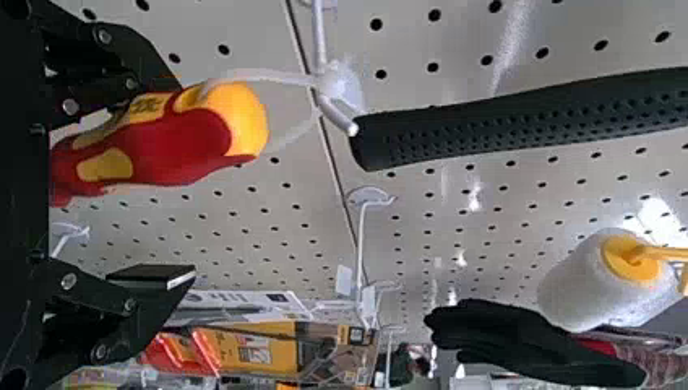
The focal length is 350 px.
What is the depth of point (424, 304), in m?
0.480
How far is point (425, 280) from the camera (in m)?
0.419
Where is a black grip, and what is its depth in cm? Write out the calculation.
Location: (520, 114)
Opposite edges: (516, 93), (524, 149)
Span in pixels = sqrt((524 - 516)^2 + (149 - 93)^2) = 57 px
True span ≈ 2.1 cm
Depth = focal length * true span / span in pixels = 350 * 2.1 / 57 = 12.9 cm
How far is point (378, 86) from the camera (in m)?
0.207
